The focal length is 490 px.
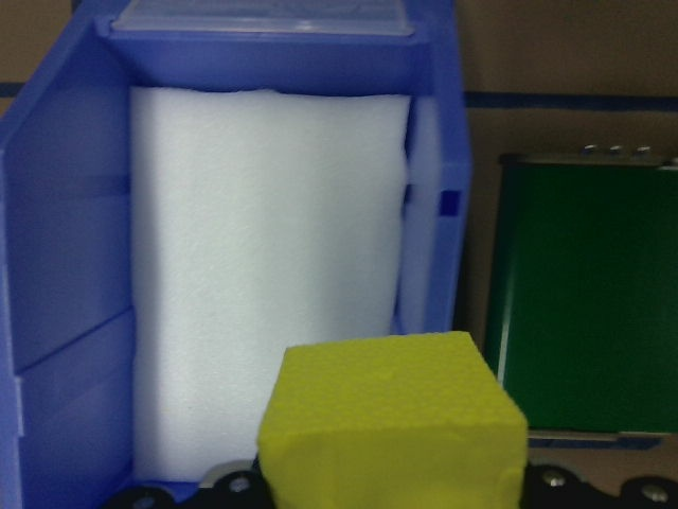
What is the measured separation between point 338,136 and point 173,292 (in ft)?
0.474

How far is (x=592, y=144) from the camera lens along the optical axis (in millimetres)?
326

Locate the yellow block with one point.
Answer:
[391, 424]

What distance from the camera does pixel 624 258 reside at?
269 mm

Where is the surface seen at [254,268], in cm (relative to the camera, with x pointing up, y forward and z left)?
(-0.9, 31.1, 5.6)

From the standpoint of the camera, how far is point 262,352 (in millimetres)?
320

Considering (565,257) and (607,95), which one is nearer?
(565,257)

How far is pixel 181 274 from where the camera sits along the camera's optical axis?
31.4cm

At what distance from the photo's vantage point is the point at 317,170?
0.299 metres

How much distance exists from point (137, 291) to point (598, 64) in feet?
1.095

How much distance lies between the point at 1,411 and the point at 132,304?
0.099m

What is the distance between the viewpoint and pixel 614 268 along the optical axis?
27.0 centimetres

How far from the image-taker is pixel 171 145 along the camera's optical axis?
30.2 cm

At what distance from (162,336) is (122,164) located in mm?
112

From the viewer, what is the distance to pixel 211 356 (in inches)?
12.68

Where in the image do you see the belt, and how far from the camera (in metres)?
(582, 297), 0.273 metres

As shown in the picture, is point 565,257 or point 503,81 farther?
point 503,81

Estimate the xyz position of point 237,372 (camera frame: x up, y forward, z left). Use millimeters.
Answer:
(-78, 323, 70)
